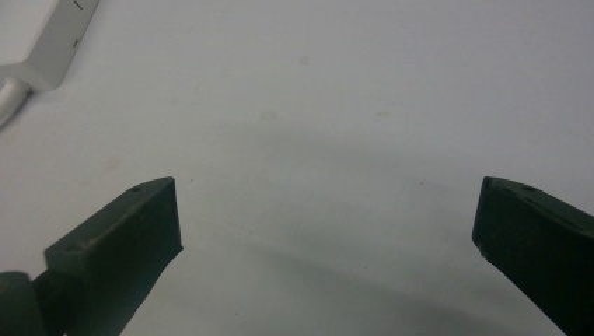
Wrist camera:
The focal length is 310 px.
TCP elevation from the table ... 2.6 centimetres
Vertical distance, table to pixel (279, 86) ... 0.0 centimetres
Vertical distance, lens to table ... 12.8 centimetres
